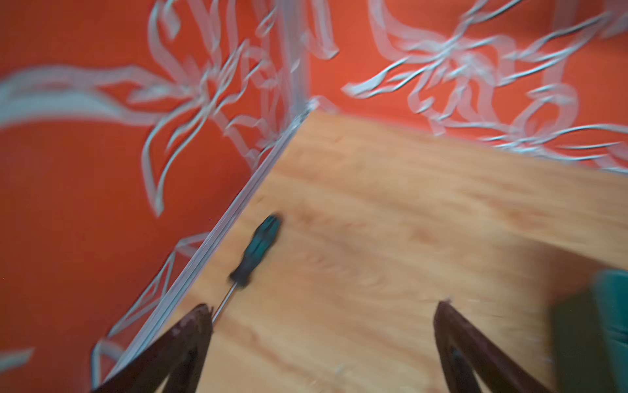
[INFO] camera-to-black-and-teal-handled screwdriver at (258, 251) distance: 31 centimetres
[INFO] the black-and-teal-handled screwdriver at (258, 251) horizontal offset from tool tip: Left: 8 centimetres
